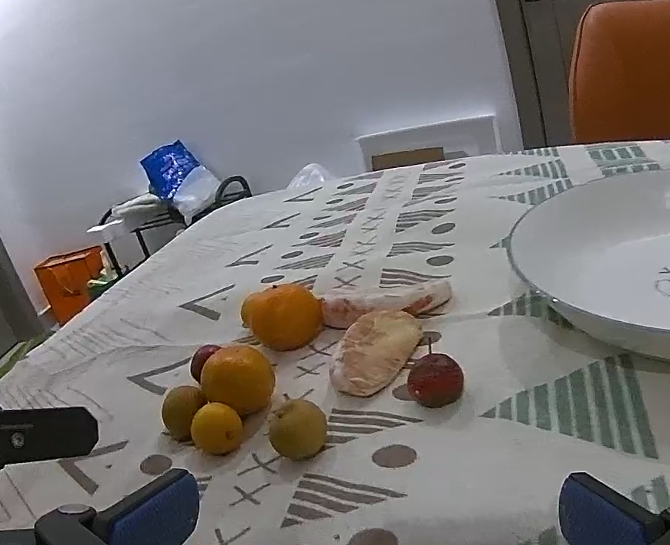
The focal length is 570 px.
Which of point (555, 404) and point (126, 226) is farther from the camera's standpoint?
point (126, 226)

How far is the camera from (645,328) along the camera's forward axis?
20.2 centimetres

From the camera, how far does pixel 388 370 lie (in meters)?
0.283

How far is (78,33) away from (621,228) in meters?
2.307

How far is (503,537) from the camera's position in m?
0.176

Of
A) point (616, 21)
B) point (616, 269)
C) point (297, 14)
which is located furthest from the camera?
point (297, 14)

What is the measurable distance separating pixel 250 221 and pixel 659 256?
429 mm

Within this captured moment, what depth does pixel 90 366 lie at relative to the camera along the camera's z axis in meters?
0.399

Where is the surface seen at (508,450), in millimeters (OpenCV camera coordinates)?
(70, 71, 214)

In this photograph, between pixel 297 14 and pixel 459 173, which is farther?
pixel 297 14

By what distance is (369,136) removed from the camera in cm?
186.4

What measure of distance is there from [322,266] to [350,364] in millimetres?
155

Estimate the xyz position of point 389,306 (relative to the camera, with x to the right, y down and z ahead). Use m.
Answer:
(0.031, 0.020, 0.329)

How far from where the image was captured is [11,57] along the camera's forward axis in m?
2.181

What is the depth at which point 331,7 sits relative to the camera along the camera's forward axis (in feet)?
5.670

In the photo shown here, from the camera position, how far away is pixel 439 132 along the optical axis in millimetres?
1779

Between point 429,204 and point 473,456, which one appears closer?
point 473,456

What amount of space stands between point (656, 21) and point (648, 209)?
0.570 m

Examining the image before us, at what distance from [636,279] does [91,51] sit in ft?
7.550

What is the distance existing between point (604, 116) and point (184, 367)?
2.067ft

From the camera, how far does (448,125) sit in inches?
69.21

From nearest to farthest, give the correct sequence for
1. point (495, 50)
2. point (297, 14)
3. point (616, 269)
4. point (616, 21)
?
1. point (616, 269)
2. point (616, 21)
3. point (495, 50)
4. point (297, 14)

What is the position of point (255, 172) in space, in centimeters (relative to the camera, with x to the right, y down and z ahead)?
(-29.6, -37.2, 209.4)
